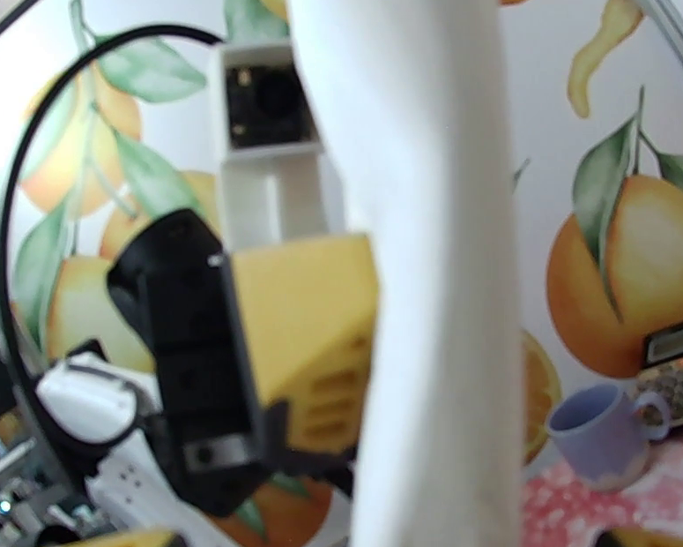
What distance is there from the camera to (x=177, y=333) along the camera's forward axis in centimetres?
16.9

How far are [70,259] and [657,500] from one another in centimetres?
76.0

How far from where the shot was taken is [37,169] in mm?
732

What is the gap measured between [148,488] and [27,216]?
18.78 inches

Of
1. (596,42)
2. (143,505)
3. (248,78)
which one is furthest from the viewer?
(596,42)

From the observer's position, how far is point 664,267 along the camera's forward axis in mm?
722

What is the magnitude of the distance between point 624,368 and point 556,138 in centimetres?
32.5

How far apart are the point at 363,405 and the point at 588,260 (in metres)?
0.676

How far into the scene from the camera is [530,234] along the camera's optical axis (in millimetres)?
726

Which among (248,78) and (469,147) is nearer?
(469,147)

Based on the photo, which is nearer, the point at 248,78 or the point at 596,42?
the point at 248,78

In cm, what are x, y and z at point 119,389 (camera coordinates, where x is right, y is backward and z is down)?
(-15.5, -37.9, 7.9)

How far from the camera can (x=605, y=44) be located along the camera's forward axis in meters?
0.704

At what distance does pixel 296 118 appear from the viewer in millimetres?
191

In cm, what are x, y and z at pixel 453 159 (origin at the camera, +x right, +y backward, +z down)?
(1.6, -8.2, -1.6)

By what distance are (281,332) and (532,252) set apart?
2.179 ft

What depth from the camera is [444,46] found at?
82mm

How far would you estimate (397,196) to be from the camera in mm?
89

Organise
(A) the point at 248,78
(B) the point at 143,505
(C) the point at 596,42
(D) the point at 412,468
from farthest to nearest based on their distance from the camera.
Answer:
(C) the point at 596,42 → (B) the point at 143,505 → (A) the point at 248,78 → (D) the point at 412,468

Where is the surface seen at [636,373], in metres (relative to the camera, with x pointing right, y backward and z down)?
(0.405, -0.731, 0.138)

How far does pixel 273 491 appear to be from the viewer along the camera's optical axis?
0.759 metres

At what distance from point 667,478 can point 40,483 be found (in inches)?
36.82

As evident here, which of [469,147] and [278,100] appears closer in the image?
[469,147]
